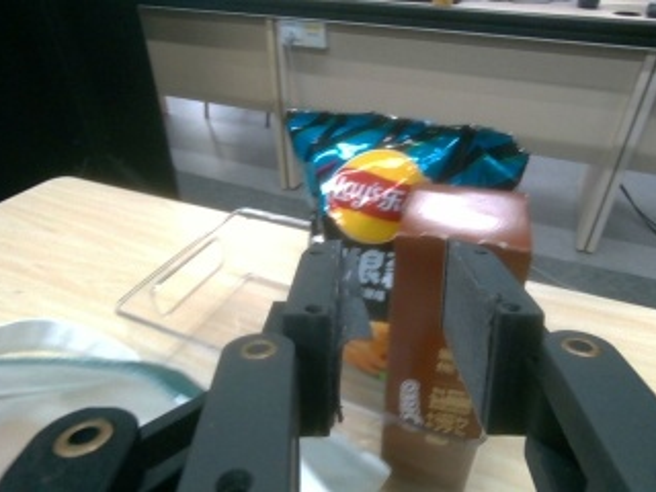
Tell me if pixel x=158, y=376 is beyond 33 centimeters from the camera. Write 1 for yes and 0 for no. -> 0
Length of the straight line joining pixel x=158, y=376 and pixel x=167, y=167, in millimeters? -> 1377 millimeters
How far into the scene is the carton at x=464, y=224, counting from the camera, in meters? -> 0.176 meters
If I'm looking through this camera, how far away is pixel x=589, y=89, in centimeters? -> 126.7 centimeters
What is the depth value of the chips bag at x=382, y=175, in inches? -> 10.2 inches
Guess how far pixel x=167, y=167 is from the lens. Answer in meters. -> 1.445 meters
